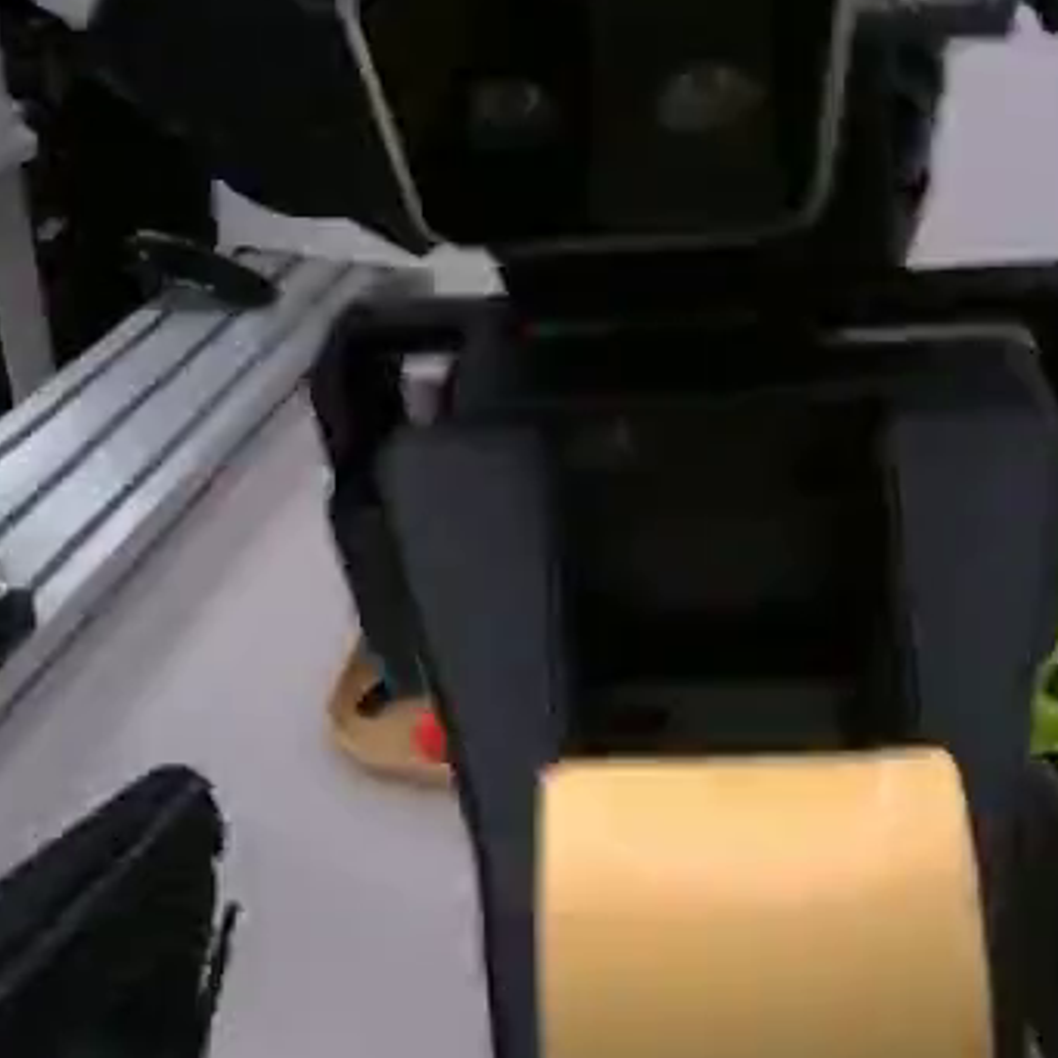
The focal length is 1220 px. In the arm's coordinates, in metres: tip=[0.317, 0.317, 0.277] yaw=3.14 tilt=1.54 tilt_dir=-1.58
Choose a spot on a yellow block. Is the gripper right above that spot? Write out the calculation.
Yellow block: at (755, 923)
Where the gripper would land: (620, 826)
Error right in the image ≈ 0.009 m
Error up in the image ≈ -0.010 m
Image right, in the arm's axes = (cos(yaw), sin(yaw)) = (cos(3.14), sin(3.14)) = (-1.000, 0.002)
Image up, in the arm's axes = (-sin(yaw), cos(yaw)) = (-0.002, -1.000)
Move = error right × image right + error up × image up = 0.009 × (-1.000, 0.002) + (-0.010) × (-0.002, -1.000) = (-0.009, 0.010) m
New position = tip + move = (0.317, 0.317) + (-0.009, 0.010) = (0.308, 0.327) m
Distance to move = √((-0.009)² + 0.010²) = 0.013 m
Lined up (within 0.02 m)? 0.013 < 0.02, so yes
